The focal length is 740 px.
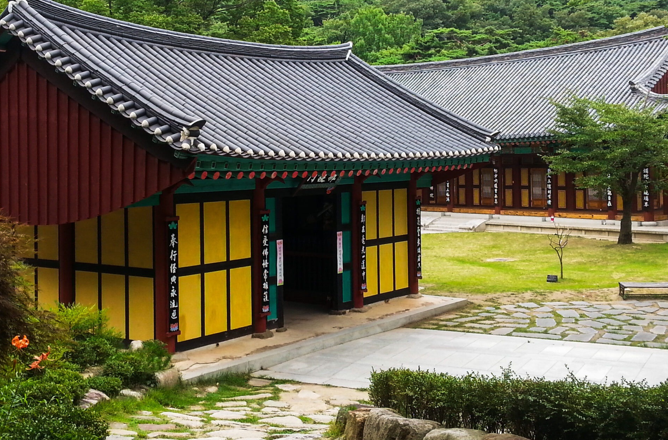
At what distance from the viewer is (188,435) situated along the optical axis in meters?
7.82

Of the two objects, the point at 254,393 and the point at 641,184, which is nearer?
the point at 254,393

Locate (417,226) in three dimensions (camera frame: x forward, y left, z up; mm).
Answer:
(18280, -2040, -164)

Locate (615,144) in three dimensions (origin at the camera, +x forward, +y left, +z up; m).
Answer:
(27.21, -10.15, 2.74)

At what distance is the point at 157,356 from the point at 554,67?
33668mm

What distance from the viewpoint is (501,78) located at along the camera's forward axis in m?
40.7

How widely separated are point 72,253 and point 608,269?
17.2 m

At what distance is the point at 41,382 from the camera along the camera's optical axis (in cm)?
702

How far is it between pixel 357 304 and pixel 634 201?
20172mm

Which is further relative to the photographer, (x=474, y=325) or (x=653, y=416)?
(x=474, y=325)

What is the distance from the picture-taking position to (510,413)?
6652 mm

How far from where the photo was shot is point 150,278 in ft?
40.4

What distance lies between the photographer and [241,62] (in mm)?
17258

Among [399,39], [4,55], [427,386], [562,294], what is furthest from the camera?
[399,39]

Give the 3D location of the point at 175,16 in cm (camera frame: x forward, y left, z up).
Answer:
(3802, 827, 1061)

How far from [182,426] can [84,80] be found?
19.4 ft

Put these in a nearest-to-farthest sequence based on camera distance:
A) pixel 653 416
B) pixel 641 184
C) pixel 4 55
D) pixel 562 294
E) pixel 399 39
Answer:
pixel 653 416 < pixel 4 55 < pixel 562 294 < pixel 641 184 < pixel 399 39

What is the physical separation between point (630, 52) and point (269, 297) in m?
29.8

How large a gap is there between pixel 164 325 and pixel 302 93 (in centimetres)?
718

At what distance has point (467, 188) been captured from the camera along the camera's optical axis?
1481 inches

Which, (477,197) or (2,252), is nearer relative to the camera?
(2,252)

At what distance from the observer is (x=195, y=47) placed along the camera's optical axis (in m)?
16.5

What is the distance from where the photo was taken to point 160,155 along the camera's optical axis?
11011 millimetres
